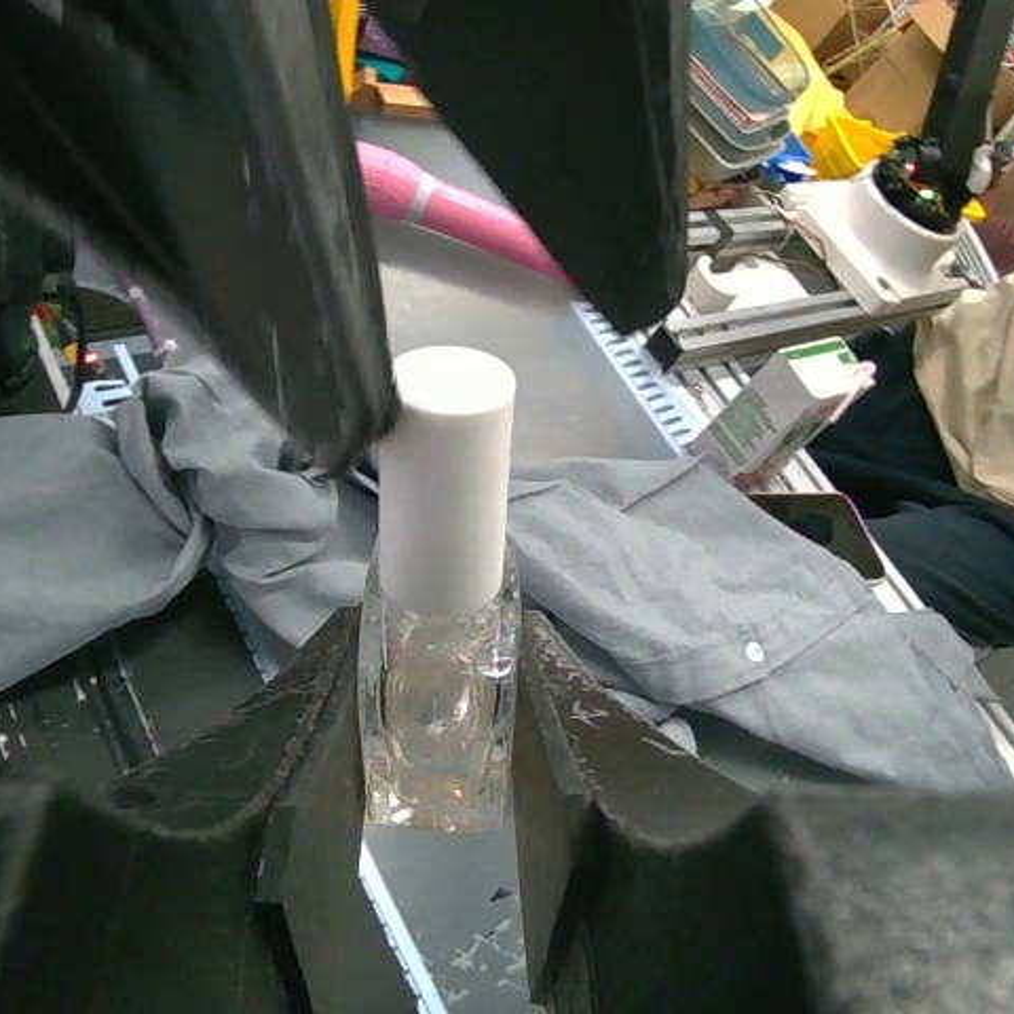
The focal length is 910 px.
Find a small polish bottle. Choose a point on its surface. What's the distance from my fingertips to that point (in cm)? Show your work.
Where the fingertips would meet: pixel (438, 631), depth ≈ 14.9 cm
Small polish bottle: pixel (444, 603), depth ≈ 11.2 cm
Forward = object depth - fingertip depth = 11.2 - 14.9 = -3.7 cm
Right of the fingertips ≈ 0.1 cm
Down from the fingertips ≈ -0.8 cm
Straight-line distance = √(forward² + right² + down²) = √((-3.7)² + 0.1² + (-0.8)²) = 3.8 cm
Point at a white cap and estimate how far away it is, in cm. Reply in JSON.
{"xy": [444, 453], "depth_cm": 9.9}
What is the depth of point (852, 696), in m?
0.545
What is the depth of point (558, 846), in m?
0.075
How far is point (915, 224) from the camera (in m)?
0.795
